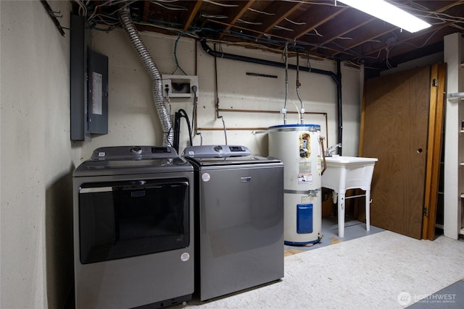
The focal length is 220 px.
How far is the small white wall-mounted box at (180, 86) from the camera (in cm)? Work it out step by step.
Opposite edges: (162, 86), (198, 87)
Actual size ≈ 38.7 cm
Size in the image = sqrt((198 - 162)^2 + (87 - 86)^2) = 36 px
Depth = focal length * actual size / size in the image = 220 * 38.7 / 36 = 236.5 cm
